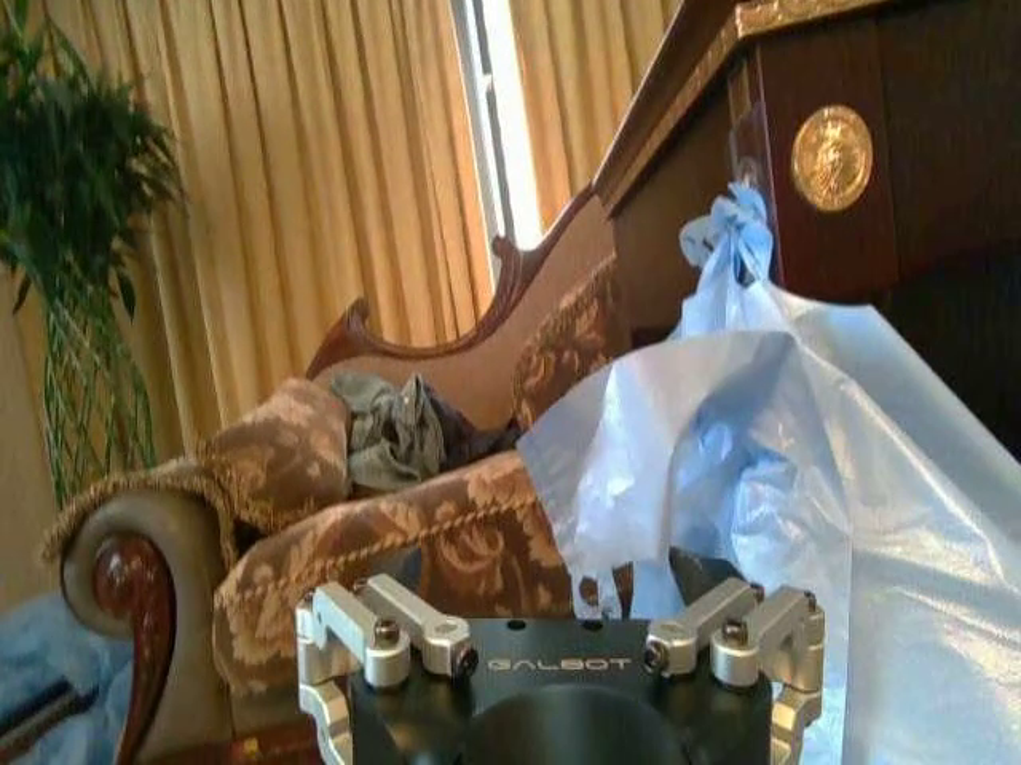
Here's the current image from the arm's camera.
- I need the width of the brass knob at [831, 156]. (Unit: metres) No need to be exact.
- about 0.04 metres
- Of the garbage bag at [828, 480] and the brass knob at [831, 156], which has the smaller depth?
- the garbage bag
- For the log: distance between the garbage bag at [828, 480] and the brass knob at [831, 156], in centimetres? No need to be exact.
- about 14 centimetres
